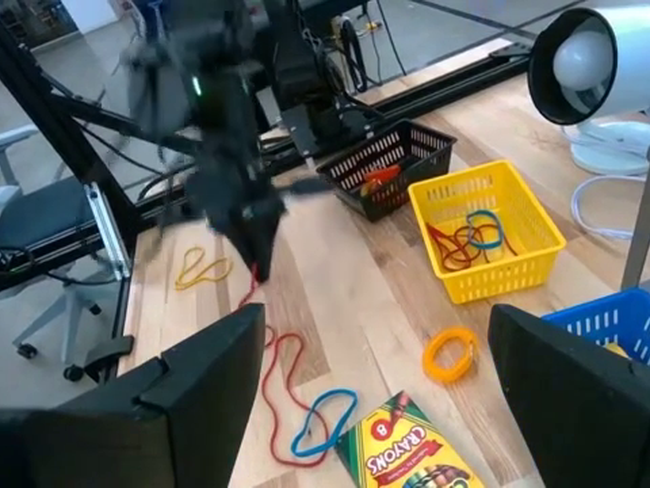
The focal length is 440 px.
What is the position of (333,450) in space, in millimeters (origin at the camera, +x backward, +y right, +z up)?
(-359, 7, -169)

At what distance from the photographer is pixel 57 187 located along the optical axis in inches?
75.68

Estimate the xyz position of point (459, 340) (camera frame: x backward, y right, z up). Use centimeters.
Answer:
(-39.8, 12.3, -8.8)

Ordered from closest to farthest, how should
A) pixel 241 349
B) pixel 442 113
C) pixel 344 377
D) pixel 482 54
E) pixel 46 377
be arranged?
pixel 241 349, pixel 344 377, pixel 442 113, pixel 482 54, pixel 46 377

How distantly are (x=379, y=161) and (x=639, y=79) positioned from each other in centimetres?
32.1

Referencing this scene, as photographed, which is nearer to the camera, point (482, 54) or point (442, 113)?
point (442, 113)

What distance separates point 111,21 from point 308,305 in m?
5.835

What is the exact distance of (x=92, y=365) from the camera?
522mm

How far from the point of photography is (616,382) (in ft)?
0.212

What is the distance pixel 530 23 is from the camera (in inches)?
124.89

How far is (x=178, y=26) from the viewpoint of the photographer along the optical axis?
1.200ft

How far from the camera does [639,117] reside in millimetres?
548

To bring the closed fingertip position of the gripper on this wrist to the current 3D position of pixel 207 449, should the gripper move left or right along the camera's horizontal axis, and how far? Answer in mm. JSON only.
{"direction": "left", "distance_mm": 33}

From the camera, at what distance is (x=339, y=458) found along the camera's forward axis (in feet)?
1.153

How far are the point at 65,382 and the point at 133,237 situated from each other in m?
1.416

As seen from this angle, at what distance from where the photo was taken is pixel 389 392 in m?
0.382

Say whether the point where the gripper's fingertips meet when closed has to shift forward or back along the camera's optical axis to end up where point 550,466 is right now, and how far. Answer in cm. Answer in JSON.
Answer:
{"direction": "back", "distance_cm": 2.9}

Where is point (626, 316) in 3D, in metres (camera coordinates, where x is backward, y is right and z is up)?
(-0.321, 0.225, -0.054)

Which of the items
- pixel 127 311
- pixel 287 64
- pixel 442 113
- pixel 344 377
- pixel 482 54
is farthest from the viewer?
pixel 482 54

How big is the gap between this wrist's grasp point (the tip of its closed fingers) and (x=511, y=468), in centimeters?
27.1

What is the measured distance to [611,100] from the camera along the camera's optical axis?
0.407m

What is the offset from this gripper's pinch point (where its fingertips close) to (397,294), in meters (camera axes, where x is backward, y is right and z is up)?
(-0.355, 0.063, -0.035)

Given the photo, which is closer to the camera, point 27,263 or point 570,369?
point 570,369

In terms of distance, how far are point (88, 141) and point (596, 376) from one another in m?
0.716

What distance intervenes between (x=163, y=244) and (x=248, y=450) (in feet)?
1.315

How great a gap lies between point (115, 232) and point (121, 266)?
5.3 cm

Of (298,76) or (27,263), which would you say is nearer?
(298,76)
